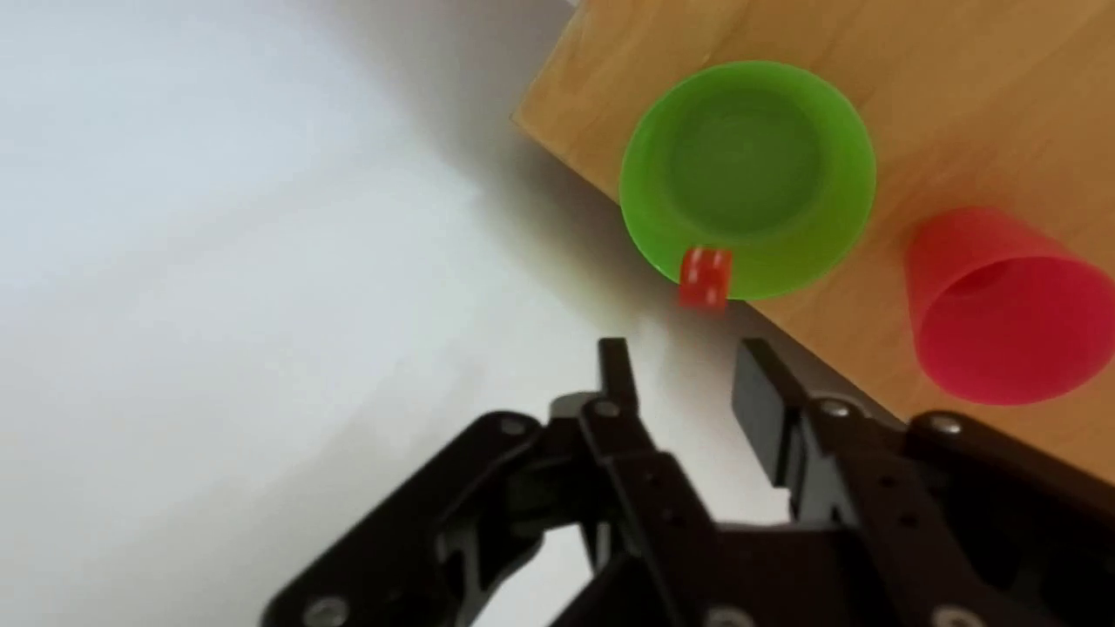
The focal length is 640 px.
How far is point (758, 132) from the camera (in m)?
0.336
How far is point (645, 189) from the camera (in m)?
0.342
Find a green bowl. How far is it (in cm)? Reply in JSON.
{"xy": [749, 158], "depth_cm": 34.3}
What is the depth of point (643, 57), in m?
0.331
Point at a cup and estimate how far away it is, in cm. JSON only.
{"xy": [1012, 301], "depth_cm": 32.0}
